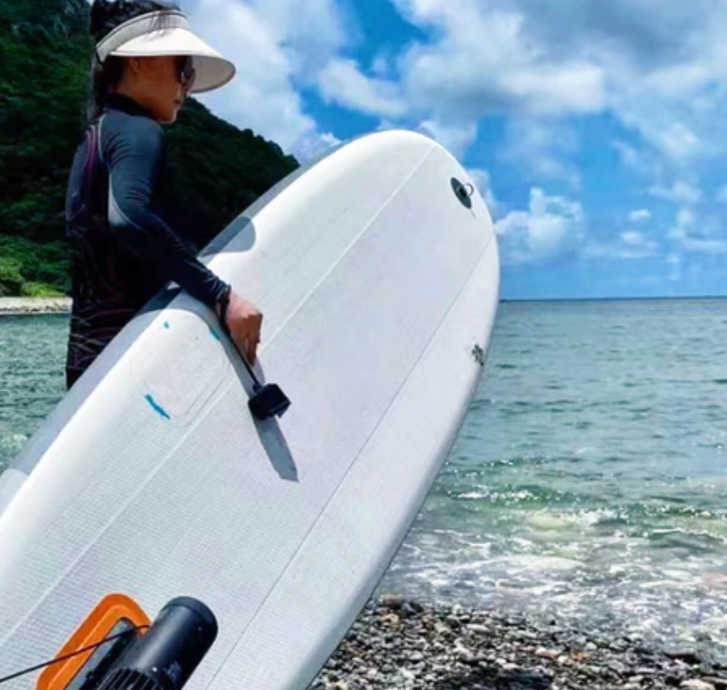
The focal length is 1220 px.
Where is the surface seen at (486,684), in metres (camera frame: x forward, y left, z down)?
(4.82, -0.49, 1.35)

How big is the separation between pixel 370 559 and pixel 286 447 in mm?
472

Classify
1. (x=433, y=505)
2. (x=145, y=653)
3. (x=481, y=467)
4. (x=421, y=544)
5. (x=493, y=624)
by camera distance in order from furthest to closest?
(x=481, y=467) → (x=433, y=505) → (x=421, y=544) → (x=493, y=624) → (x=145, y=653)

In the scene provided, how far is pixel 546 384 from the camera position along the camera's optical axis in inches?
910

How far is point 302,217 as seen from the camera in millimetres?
4267

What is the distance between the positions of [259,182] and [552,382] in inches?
1928

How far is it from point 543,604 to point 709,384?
651 inches

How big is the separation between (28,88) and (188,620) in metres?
77.8

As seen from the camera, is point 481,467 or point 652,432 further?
point 652,432

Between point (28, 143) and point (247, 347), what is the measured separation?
67179 millimetres

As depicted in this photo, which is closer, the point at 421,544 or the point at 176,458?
the point at 176,458

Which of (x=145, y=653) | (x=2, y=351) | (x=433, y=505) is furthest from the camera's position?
(x=2, y=351)

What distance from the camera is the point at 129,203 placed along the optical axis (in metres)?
3.24

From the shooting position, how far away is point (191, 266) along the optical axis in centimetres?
338

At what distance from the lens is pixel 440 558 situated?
783 cm

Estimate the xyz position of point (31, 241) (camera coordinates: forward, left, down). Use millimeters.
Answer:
(61565, 16780, -5244)

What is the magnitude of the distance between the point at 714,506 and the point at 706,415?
23.7 feet

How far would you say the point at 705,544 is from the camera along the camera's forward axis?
8340mm

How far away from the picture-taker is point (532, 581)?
716 cm

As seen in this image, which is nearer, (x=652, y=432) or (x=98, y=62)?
(x=98, y=62)

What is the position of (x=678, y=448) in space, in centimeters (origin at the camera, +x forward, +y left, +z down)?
(1334, -340, 112)

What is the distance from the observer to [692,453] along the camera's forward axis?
1290 centimetres

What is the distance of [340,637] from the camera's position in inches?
144
